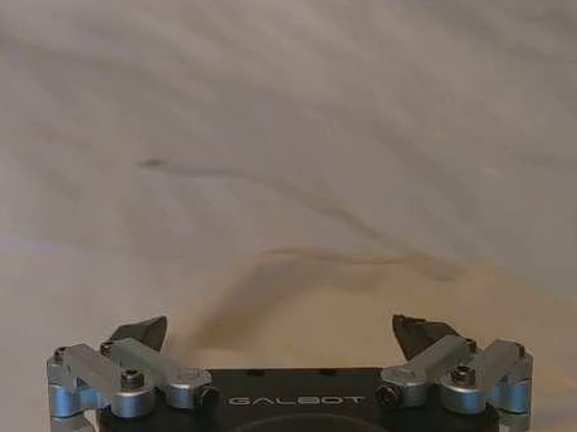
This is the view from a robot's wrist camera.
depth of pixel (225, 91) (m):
0.439
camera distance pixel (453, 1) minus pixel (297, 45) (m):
0.333
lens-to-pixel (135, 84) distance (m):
0.399
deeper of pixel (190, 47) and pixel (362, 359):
pixel (190, 47)
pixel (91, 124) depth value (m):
0.346
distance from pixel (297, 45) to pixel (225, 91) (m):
0.143
